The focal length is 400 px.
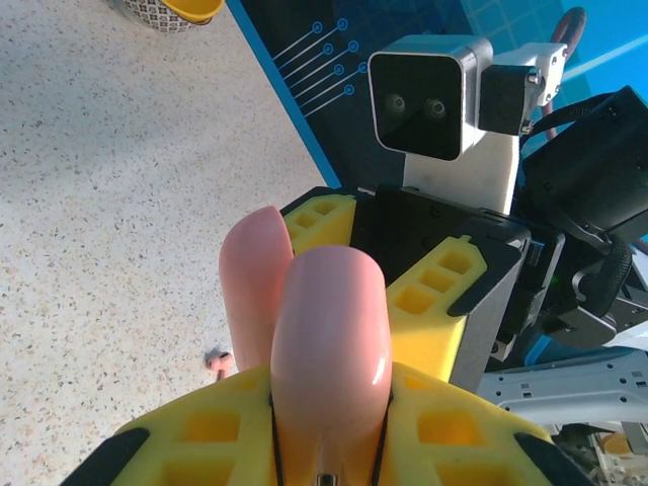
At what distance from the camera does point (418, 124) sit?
0.158m

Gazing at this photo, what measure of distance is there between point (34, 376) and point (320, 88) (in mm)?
586

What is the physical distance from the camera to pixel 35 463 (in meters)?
0.237

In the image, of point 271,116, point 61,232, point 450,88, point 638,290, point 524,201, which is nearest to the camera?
point 450,88

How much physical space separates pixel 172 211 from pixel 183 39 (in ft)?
0.804

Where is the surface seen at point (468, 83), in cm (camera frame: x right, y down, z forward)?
(5.1, -5.6, 13.7)

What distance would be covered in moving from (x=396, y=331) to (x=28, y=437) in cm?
25.6

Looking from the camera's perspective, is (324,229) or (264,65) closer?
(324,229)

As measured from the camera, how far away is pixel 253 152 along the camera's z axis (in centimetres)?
53.2

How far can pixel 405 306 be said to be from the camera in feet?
0.405

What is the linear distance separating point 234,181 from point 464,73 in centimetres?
37.9

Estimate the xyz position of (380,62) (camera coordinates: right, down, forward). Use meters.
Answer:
(0.022, -0.071, 0.154)

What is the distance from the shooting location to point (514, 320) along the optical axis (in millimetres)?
159

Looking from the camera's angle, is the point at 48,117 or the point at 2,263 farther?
the point at 48,117

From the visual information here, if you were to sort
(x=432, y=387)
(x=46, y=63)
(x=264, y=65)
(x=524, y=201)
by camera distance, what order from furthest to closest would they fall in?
(x=264, y=65) → (x=46, y=63) → (x=524, y=201) → (x=432, y=387)

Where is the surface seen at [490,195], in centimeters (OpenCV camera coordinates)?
(7.1, -2.0, 16.7)

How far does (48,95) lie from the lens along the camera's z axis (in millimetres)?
319

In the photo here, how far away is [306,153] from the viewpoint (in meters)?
0.657

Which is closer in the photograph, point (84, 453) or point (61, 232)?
point (84, 453)

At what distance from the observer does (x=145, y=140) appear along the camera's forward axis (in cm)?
38.7

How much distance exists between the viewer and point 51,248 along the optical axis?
0.283m

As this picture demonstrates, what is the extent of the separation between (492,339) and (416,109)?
0.298ft

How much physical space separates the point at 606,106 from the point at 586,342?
0.142m
